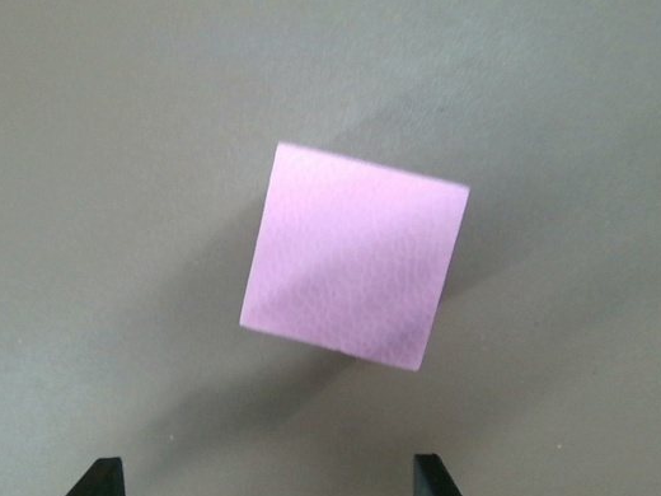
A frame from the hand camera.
Estimate the sideways and vertical offset of the pale pink block from the gripper's line of sight.

right: 2.8 centimeters; up: 7.5 centimeters

Estimate the camera's range to the pale pink block.

about 15.5 centimeters

